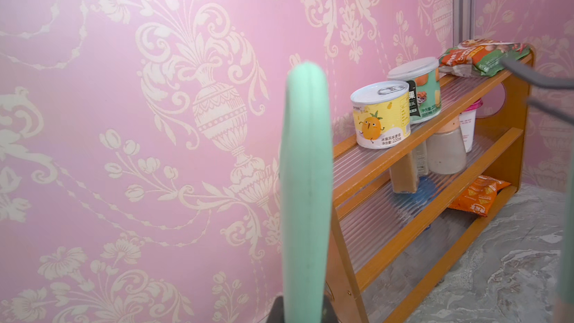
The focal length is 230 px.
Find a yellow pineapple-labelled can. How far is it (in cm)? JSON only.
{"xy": [379, 102], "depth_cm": 28.2}
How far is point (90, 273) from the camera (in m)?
0.34
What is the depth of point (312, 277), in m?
0.06
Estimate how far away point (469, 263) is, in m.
0.45
